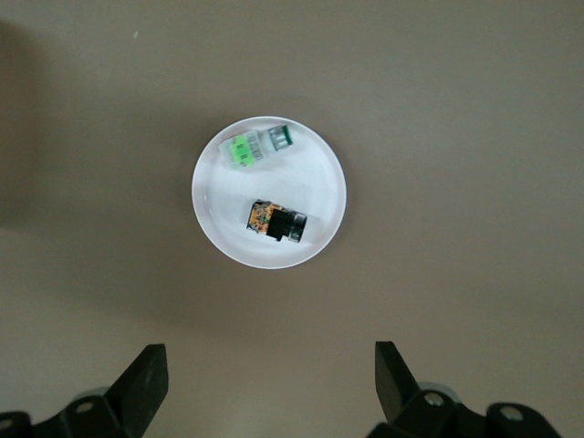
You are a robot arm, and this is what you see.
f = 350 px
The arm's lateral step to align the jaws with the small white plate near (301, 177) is 2.2 cm right.
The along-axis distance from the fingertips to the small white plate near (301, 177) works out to 27.2 cm.
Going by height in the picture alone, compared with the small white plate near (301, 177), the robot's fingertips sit lower.
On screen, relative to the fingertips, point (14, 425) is lower.
